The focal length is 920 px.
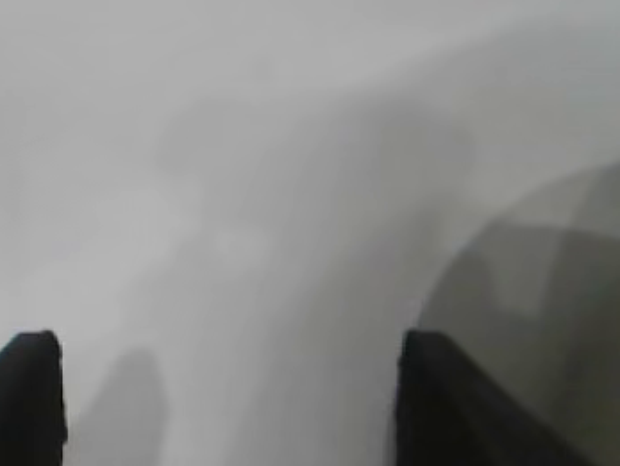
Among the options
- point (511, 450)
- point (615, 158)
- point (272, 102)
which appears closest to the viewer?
point (511, 450)

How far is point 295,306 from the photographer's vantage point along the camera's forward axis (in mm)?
260

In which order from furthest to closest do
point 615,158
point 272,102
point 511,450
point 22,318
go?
point 615,158 > point 272,102 > point 22,318 > point 511,450

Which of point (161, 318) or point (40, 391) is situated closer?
point (40, 391)

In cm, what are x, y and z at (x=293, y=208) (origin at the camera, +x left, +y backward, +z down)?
(0.5, -26.7, -0.7)

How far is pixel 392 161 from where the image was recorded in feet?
0.93

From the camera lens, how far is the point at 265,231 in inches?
10.30

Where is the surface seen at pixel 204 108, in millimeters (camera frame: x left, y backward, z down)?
(30, -264, -36)

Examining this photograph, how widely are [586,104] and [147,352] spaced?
0.569 ft

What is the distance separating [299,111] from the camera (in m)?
0.28

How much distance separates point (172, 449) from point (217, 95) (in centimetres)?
10.0

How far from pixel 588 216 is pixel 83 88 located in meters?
0.17

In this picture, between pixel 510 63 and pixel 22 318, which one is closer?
pixel 22 318

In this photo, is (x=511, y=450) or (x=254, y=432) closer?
(x=511, y=450)

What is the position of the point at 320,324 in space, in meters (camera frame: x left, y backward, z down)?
(-0.003, -0.261, 0.025)

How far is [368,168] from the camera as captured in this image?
28.0cm

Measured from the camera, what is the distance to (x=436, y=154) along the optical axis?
0.29 metres

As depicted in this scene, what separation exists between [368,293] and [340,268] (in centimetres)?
1.1

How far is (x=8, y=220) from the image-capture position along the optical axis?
23.4 cm

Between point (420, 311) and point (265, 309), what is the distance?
48mm

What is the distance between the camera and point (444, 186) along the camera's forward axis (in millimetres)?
289

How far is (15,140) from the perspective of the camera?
240 mm

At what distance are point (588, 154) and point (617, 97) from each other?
0.088ft
